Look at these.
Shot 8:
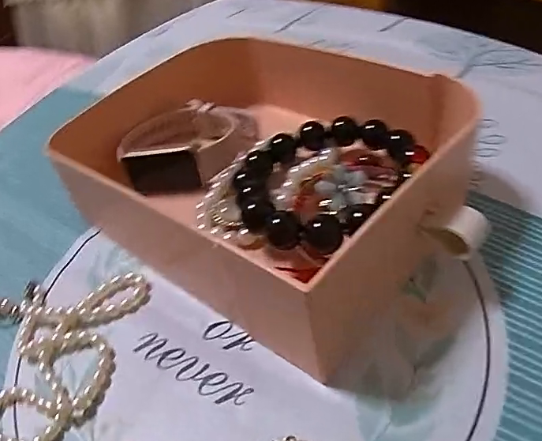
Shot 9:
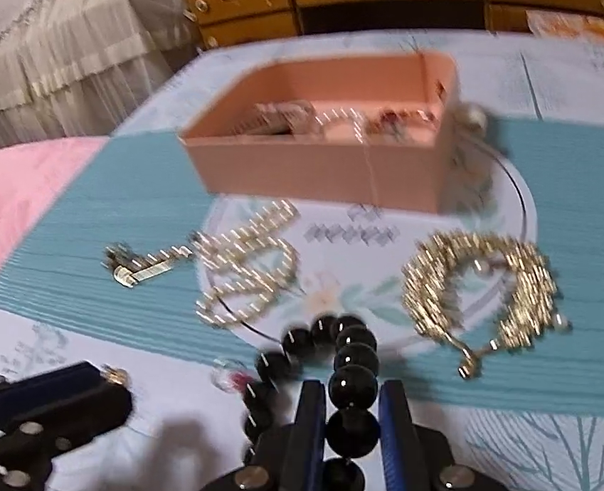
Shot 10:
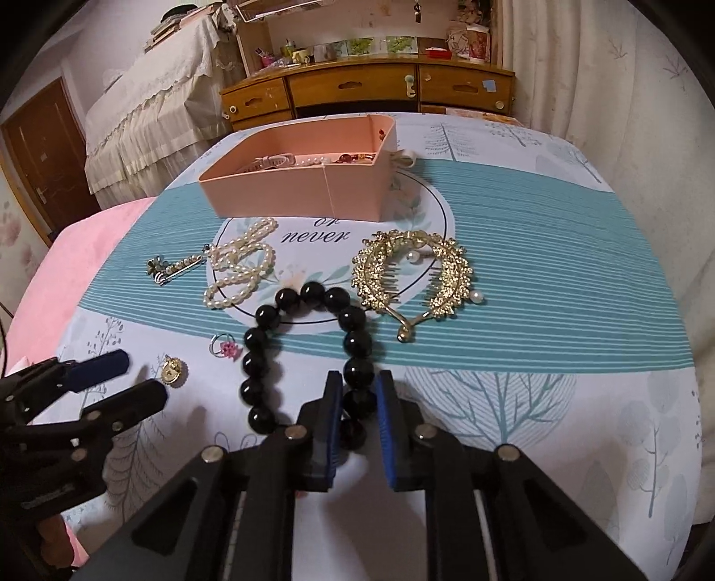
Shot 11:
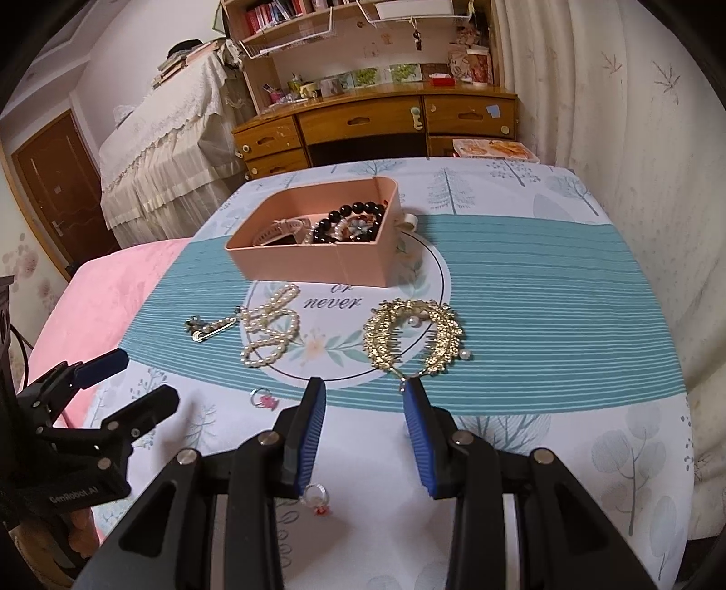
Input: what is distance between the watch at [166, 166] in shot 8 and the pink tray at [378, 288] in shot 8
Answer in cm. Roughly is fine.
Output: ~13 cm.
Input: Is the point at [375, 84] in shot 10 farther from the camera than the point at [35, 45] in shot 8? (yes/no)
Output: No.
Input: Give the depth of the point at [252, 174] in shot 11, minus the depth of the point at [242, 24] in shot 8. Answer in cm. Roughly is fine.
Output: 71 cm.
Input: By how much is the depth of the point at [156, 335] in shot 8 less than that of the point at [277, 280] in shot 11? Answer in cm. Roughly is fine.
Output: 10 cm.
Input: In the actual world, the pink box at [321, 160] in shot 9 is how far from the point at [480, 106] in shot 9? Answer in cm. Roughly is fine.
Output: ~16 cm.
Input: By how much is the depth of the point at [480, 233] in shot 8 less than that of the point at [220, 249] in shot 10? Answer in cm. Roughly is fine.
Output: 5 cm.
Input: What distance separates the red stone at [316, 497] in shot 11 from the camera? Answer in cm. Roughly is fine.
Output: ~14 cm.
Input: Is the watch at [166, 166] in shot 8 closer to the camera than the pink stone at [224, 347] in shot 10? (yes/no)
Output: No.
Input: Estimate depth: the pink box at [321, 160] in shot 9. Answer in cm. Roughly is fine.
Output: ~24 cm.
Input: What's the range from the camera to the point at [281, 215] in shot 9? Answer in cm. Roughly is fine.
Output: ~27 cm.
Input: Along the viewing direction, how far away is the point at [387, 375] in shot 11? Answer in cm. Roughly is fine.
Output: ~19 cm.
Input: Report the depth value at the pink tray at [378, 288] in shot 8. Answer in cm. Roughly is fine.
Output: ~15 cm.
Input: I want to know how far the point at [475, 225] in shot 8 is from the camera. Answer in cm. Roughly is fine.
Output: ~15 cm.
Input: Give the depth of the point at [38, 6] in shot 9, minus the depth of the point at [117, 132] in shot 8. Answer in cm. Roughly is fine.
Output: 103 cm.
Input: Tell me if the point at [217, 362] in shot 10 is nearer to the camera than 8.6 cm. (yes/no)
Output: No.
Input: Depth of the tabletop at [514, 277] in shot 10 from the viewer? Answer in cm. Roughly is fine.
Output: ~16 cm.
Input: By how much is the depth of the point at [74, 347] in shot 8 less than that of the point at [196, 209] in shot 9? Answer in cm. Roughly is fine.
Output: 12 cm.
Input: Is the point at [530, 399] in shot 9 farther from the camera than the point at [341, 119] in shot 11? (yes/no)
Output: No.
